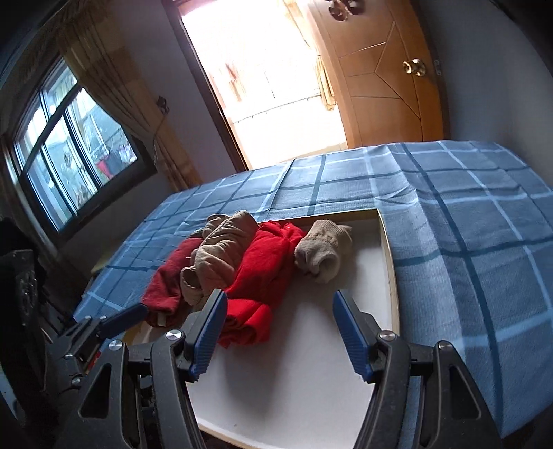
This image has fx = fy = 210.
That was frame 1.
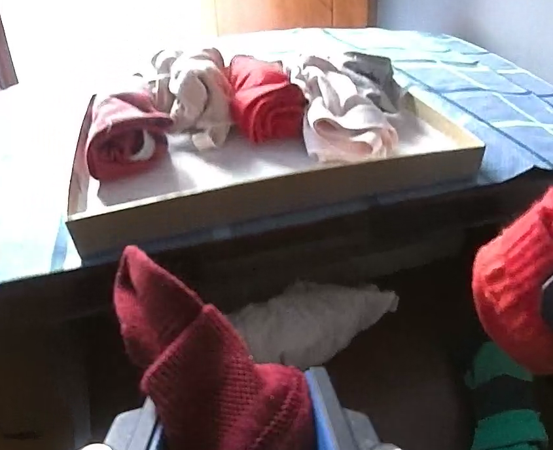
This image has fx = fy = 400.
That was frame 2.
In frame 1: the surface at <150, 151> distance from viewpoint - 1.093 metres
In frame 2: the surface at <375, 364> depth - 0.345 metres
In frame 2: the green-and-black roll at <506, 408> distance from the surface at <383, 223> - 0.191 metres
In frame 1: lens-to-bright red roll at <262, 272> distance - 0.195 metres
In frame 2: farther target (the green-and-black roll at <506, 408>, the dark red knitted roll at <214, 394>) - The green-and-black roll
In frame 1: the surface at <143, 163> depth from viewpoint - 1.185 metres
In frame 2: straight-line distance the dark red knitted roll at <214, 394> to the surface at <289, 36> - 0.775 metres
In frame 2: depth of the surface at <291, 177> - 0.240 metres
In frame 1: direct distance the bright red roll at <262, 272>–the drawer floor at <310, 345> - 0.081 metres
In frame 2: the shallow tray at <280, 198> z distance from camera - 0.248 metres
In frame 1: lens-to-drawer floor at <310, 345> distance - 0.171 metres
